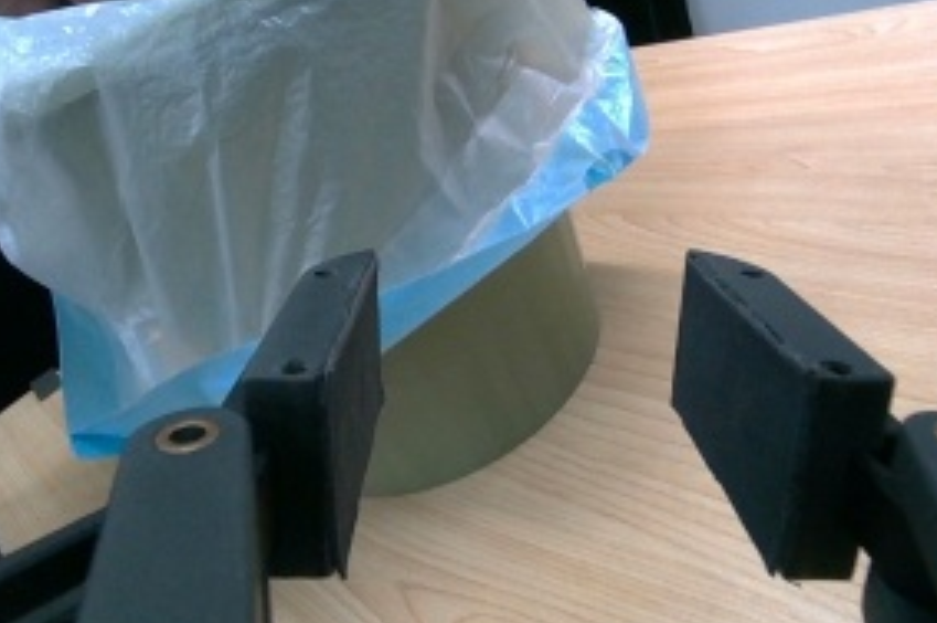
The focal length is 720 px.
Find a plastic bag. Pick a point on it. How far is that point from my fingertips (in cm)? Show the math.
Where the fingertips would meet: at (525, 309), depth: about 11.2 cm
Plastic bag: at (369, 94), depth: about 20.2 cm
Forward = object depth - fingertip depth = 20.2 - 11.2 = 9.0 cm
Right of the fingertips: about -3.7 cm
Down from the fingertips: about -5.5 cm
Total distance = sqrt(forward^2 + right^2 + down^2) = sqrt(9.0^2 + (-3.7)^2 + (-5.5)^2) = 11.2 cm
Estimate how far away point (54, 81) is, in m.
0.185
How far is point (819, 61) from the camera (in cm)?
47.3
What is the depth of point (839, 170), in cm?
35.8
